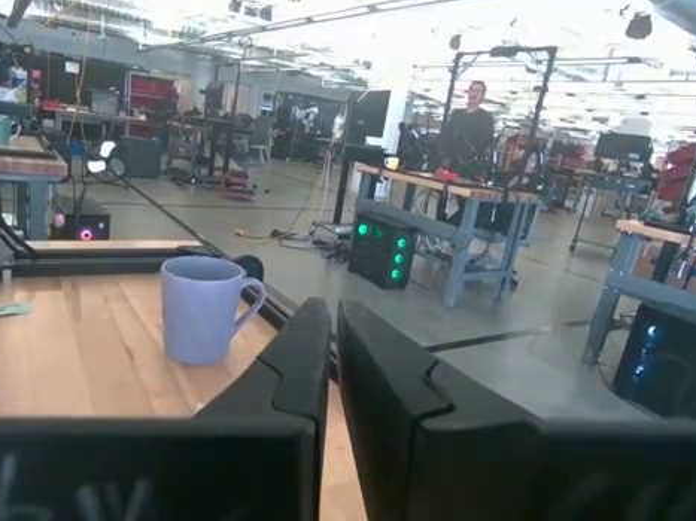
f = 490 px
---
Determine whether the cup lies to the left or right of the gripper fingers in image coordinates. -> left
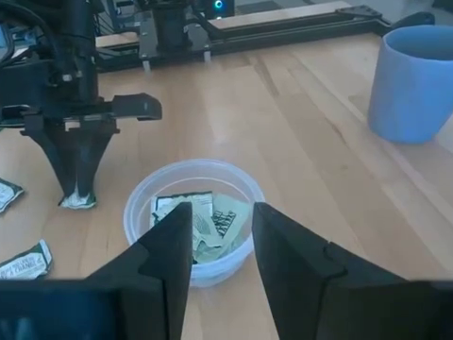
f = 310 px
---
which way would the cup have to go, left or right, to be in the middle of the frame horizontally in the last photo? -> left
